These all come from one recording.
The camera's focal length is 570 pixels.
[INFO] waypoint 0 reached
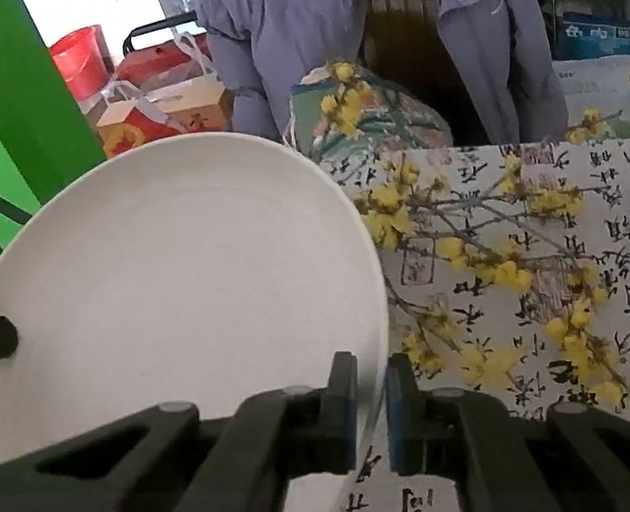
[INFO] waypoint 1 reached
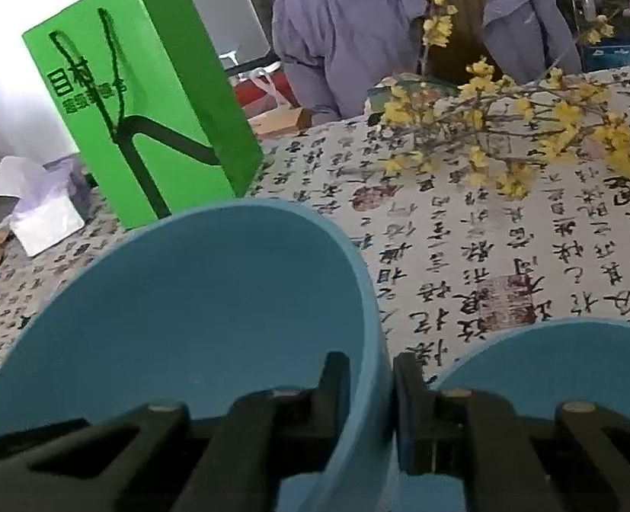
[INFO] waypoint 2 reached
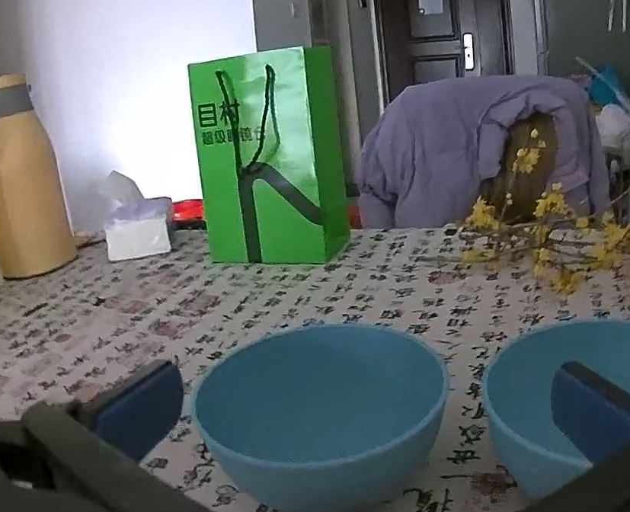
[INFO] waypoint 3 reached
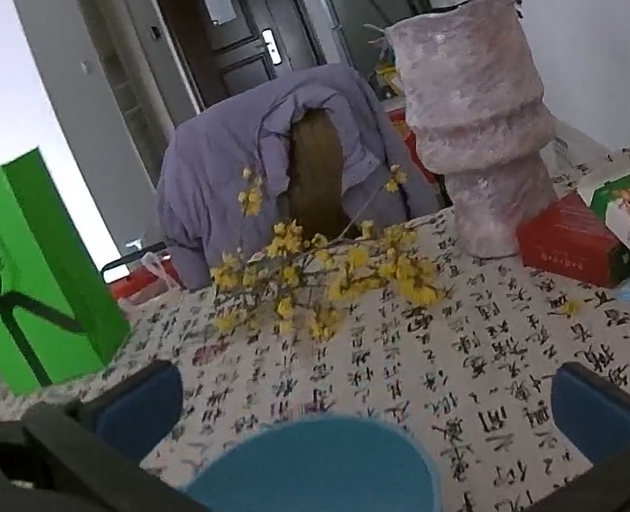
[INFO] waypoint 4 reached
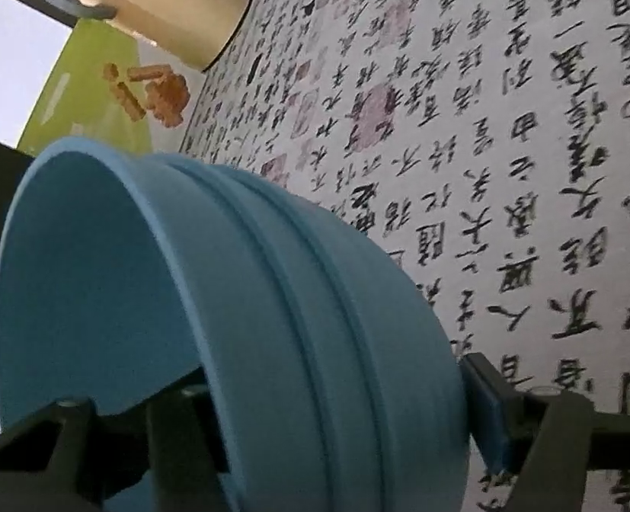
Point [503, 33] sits 32 centimetres from the camera.
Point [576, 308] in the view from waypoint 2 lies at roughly 54 centimetres from the camera.
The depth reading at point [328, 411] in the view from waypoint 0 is 10 centimetres.
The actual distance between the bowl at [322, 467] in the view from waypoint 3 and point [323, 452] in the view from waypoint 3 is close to 1 centimetre.
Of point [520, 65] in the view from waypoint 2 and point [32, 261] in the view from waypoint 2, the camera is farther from point [520, 65] in the view from waypoint 2.
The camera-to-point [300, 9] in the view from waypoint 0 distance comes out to 95 centimetres.
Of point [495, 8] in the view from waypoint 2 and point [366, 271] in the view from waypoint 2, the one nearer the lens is point [366, 271] in the view from waypoint 2.
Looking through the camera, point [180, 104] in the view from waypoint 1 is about 58 centimetres away.
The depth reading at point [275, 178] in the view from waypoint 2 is 75 centimetres.
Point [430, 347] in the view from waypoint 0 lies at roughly 36 centimetres from the camera.
